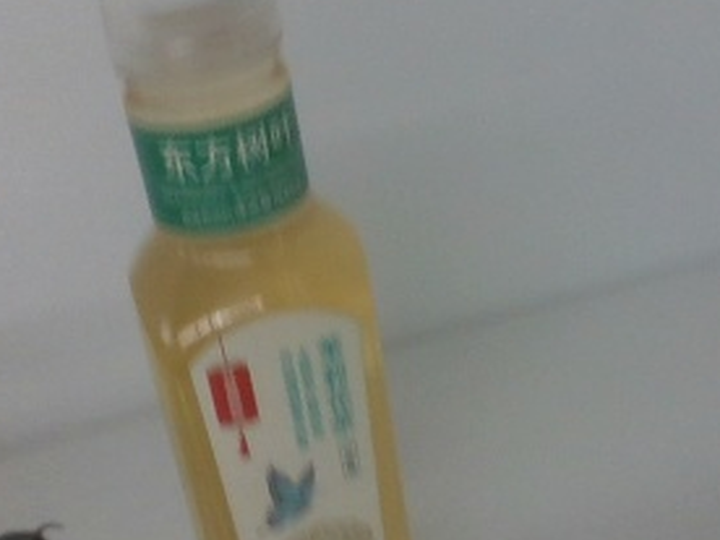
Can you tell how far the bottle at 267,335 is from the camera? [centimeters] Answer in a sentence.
Seen from the camera, the bottle at 267,335 lies at a depth of 29.7 cm.
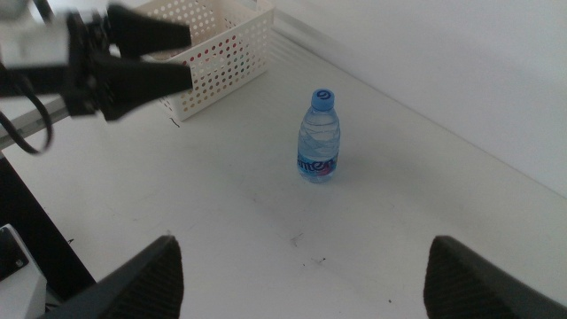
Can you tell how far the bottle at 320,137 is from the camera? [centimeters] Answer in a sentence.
Seen from the camera, the bottle at 320,137 lies at a depth of 58.2 cm.
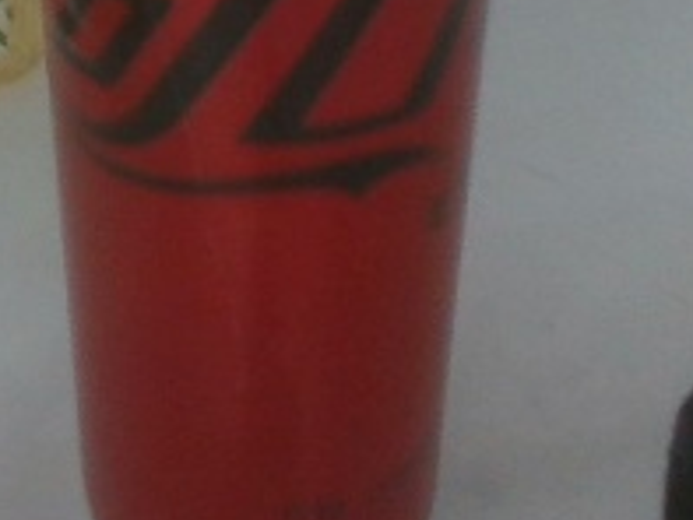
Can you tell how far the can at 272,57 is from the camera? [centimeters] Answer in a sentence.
Seen from the camera, the can at 272,57 lies at a depth of 17.6 cm.
